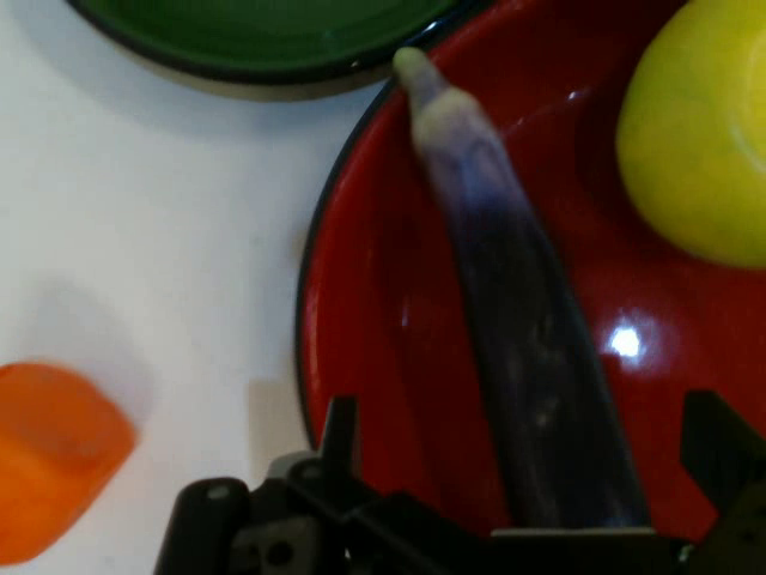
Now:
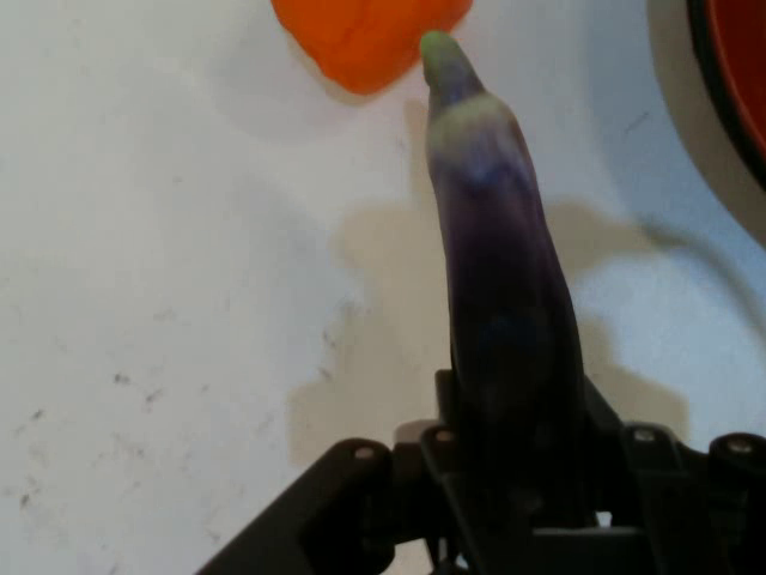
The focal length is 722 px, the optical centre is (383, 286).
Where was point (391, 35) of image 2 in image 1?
[40, 522]
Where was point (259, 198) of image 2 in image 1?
out of view
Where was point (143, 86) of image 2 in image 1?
out of view
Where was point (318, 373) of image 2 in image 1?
out of view
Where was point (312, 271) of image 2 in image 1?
out of view
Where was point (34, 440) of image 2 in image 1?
out of view
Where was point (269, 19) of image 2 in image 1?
out of view
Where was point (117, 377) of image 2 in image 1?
out of view
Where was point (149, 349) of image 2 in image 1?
out of view
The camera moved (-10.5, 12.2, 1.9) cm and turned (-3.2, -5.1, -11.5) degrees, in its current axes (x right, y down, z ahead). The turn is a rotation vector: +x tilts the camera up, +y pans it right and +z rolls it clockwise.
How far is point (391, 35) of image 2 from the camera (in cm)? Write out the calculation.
In image 1: (40, 522)
Lens distortion: small
With the camera's turn undone = (40, 522) rotated by (3.2, 5.1, 11.5) degrees = (86, 408)
Parallax in y = 408 - 35 = 373 px
Pixels from centre = 408 - 286 = 122 px
Depth = (focal length * move down - pixels from centre * move ahead) / parallax = (722 * 12.2 - 122 * 1.9) / 373 = (8808.4 - 231.8) / 373 = 8576.6 / 373 = 23.0 cm
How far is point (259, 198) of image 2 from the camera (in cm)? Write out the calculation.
In image 1: out of view, so can't triangulate
Depth ≈ 29.2 cm
